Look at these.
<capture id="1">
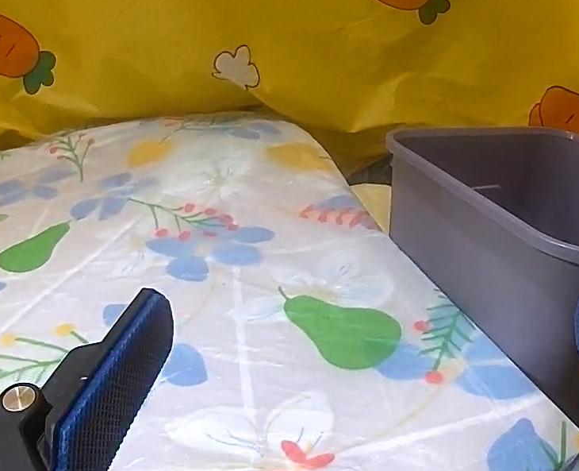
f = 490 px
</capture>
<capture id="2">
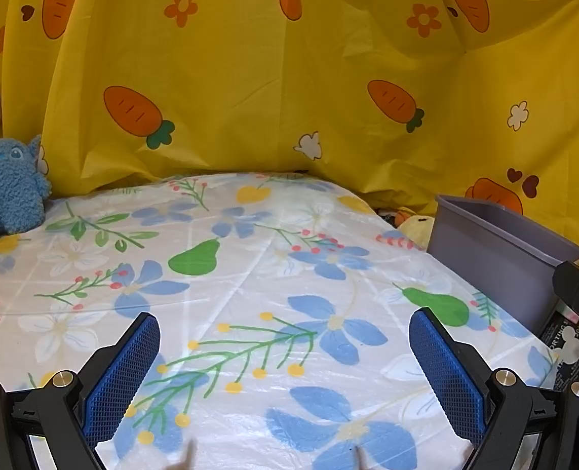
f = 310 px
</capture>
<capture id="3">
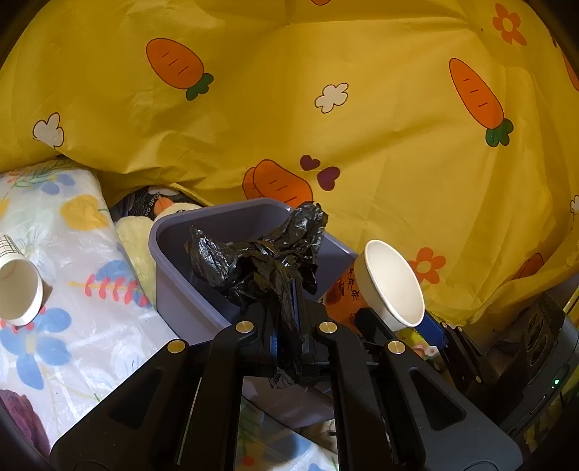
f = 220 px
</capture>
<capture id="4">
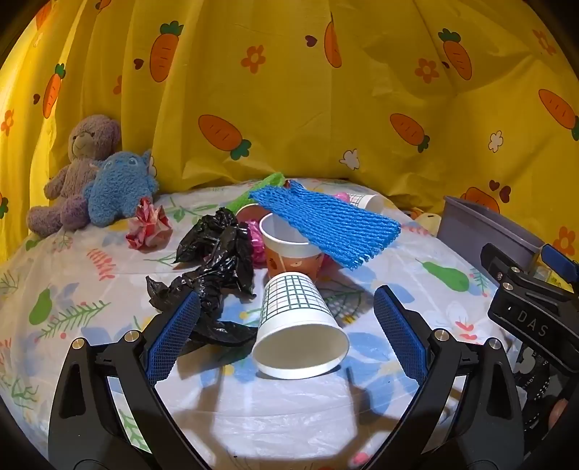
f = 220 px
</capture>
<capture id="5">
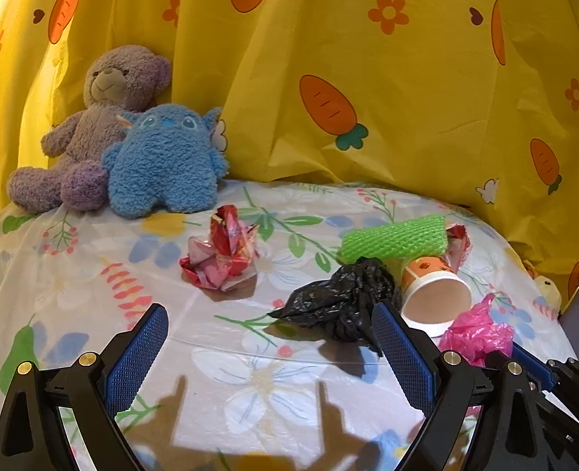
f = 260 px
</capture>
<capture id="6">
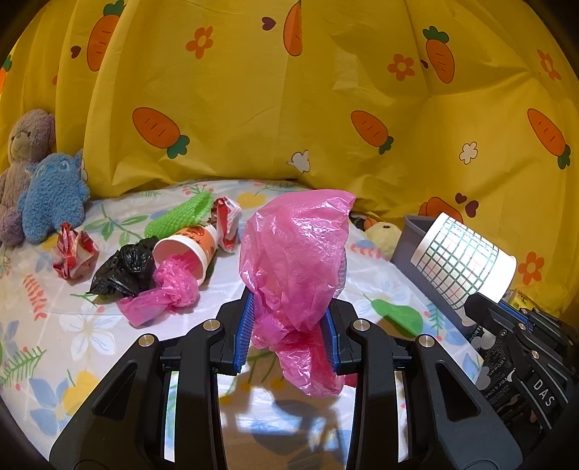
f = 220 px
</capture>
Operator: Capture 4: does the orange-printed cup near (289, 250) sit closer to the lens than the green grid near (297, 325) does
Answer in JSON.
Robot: {"answer": false}
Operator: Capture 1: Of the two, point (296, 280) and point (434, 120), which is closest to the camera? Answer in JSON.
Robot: {"answer": "point (296, 280)"}
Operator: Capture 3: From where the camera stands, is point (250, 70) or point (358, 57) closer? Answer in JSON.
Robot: {"answer": "point (358, 57)"}
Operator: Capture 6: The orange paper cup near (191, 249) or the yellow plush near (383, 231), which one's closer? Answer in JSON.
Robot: {"answer": "orange paper cup"}
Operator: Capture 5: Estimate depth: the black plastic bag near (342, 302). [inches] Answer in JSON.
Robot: {"answer_in": 7.3}
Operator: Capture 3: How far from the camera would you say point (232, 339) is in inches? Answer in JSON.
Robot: {"answer_in": 2.7}
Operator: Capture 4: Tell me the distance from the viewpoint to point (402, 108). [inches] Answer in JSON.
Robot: {"answer_in": 20.7}
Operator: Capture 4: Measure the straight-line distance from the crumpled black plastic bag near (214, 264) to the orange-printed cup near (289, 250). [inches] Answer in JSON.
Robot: {"answer_in": 3.4}
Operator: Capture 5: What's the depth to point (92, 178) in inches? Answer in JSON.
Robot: {"answer_in": 10.8}
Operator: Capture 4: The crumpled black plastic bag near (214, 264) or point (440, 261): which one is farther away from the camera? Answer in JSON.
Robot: {"answer": "point (440, 261)"}
